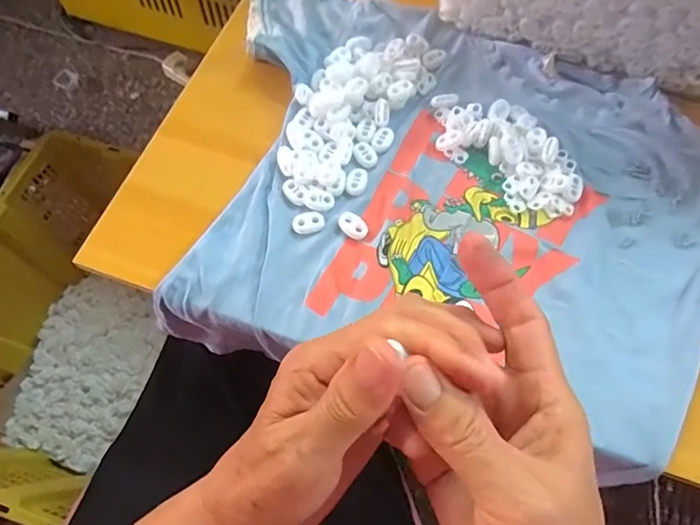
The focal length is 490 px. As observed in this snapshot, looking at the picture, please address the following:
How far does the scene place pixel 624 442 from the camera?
0.300m

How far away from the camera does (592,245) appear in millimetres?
351

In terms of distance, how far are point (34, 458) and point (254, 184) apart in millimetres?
670

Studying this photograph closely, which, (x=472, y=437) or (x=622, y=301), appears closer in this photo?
(x=472, y=437)

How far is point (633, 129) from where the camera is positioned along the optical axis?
1.287 ft

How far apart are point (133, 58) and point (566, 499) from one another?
1215mm

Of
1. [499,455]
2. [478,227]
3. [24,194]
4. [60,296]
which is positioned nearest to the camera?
[499,455]

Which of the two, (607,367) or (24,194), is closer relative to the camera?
(607,367)

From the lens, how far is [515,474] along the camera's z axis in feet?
0.573

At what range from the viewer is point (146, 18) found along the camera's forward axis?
1.110m

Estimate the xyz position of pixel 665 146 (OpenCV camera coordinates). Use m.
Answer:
(0.248, -0.091, 0.386)

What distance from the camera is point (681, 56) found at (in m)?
0.380

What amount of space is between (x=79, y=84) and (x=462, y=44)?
0.940 m

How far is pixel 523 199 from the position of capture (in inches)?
14.41

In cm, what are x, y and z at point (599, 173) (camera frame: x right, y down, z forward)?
(19.2, -6.9, 37.9)

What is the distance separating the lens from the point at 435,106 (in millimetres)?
397

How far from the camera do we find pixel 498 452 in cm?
17.9

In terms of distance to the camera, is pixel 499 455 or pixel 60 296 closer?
pixel 499 455

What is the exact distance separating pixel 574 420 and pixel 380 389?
0.082 meters

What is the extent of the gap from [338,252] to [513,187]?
5.55 inches

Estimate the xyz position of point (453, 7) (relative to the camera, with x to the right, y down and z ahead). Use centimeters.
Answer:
(8.8, -21.7, 41.9)

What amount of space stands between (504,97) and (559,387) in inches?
10.85

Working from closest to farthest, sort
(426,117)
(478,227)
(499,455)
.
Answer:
(499,455) → (478,227) → (426,117)
